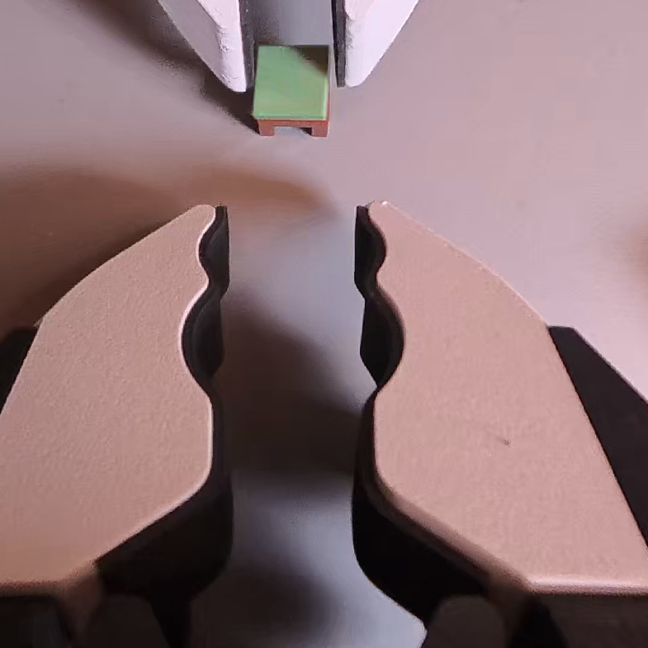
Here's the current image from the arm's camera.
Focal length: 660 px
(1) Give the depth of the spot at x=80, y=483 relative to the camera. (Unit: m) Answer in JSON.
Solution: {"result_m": 0.073}
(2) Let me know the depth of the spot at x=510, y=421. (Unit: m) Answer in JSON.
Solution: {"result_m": 0.082}
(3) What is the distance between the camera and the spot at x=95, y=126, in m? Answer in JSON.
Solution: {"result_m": 0.152}
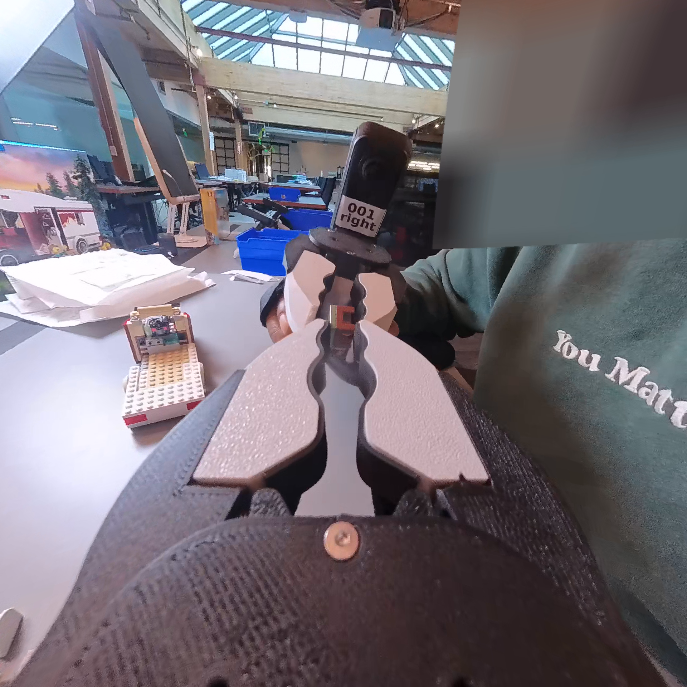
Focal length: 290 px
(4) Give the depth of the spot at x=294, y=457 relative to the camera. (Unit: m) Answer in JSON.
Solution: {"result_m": 0.068}
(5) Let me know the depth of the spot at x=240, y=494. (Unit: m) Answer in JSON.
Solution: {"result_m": 0.061}
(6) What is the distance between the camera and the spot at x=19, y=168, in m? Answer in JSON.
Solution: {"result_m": 0.443}
